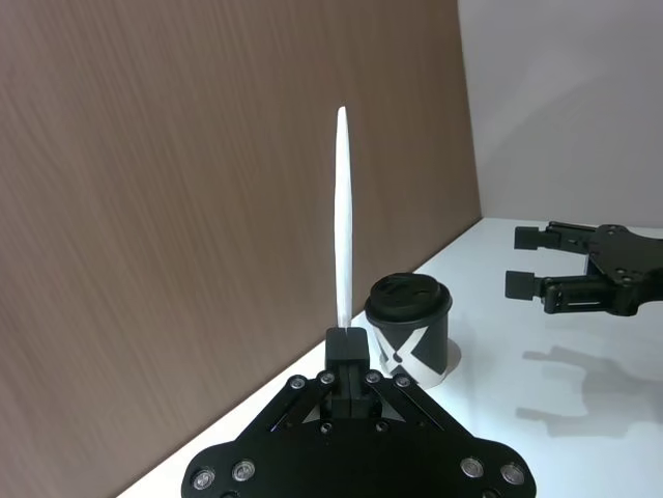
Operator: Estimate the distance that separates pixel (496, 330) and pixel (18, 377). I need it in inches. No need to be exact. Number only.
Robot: 20
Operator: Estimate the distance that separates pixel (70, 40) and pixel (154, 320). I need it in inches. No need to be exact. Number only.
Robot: 10
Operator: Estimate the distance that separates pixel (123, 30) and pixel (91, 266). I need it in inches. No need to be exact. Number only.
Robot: 8
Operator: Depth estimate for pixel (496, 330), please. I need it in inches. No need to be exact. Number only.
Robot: 20
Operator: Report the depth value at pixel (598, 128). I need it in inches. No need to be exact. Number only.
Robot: 26
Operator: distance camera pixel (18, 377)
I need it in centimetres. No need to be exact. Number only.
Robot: 33
